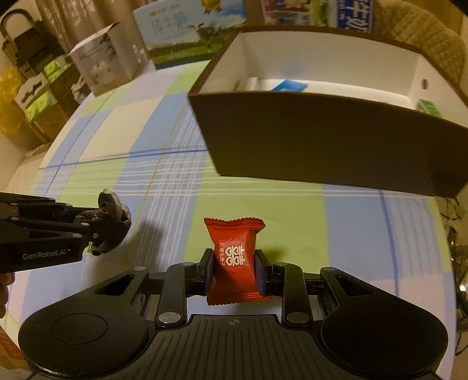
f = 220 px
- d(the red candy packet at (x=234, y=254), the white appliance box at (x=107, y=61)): 61 centimetres
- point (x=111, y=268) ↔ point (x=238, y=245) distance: 19 centimetres
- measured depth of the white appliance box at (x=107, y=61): 43 centimetres
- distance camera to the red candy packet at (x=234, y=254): 13 centimetres
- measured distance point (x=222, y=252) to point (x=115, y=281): 7 centimetres
